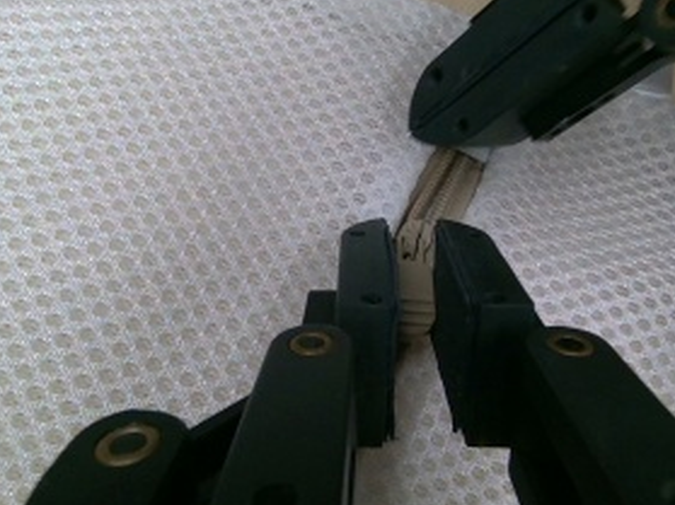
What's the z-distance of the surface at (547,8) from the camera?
0.084 m

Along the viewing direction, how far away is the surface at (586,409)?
0.056 m

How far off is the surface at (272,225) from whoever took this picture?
0.115 m

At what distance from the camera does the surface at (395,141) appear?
0.122 m

